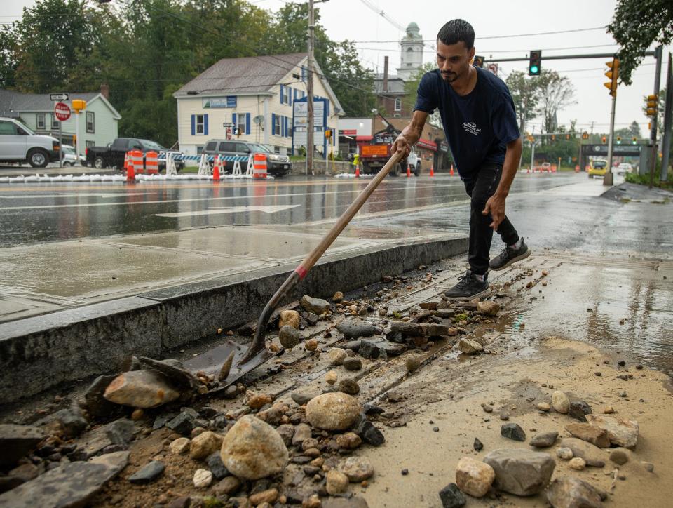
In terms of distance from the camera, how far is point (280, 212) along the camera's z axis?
9.12m

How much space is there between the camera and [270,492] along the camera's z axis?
168 centimetres

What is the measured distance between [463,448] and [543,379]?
77 centimetres

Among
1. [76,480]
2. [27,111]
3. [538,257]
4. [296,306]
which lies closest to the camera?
[76,480]

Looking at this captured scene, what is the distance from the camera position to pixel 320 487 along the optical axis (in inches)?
67.8

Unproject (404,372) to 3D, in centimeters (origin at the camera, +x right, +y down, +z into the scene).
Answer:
(31, 54, 263)

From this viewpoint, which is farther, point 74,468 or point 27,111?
point 27,111

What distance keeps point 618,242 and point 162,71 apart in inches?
2243

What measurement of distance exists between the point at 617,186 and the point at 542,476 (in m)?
24.8

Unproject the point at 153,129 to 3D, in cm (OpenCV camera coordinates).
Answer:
(-1770, -1206, 5659)

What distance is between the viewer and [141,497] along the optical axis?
66.8 inches

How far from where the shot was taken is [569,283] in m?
4.47

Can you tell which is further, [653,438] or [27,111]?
[27,111]

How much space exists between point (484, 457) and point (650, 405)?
873 millimetres

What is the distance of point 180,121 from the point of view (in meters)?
47.9

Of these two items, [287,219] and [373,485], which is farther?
[287,219]

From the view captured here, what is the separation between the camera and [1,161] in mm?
25250

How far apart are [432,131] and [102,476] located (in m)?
74.4

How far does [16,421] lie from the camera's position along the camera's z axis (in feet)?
6.72

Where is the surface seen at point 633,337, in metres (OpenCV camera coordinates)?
(1.59, 0.45, 3.12)

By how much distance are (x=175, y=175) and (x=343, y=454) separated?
22374 mm

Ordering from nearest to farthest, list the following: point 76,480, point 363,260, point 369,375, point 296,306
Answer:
point 76,480, point 369,375, point 296,306, point 363,260

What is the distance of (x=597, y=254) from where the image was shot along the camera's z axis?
6055mm
